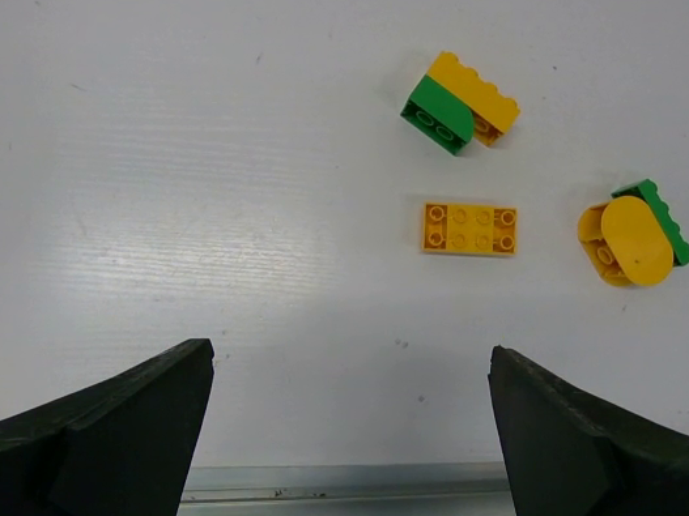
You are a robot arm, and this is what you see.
the green lego at (434, 110) depth estimate:
12.6 inches
the green lego at (434, 110) offset left or right:
1.8 inches right
